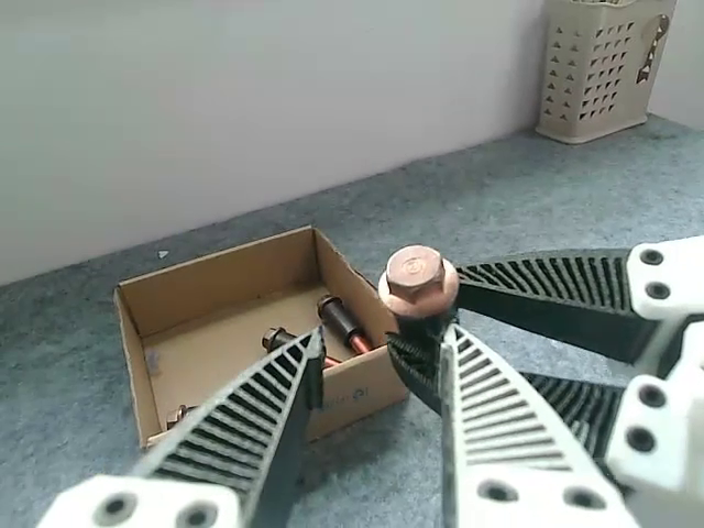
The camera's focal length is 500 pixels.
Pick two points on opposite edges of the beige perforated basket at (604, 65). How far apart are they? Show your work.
True size ≈ 14.3 cm
Edge pixels: (544, 64), (654, 75)
Size in pixels = √((654 - 544)² + (75 - 64)²) = 111 px
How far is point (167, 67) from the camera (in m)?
0.419
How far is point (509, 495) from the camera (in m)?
0.078
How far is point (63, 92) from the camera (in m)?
0.394
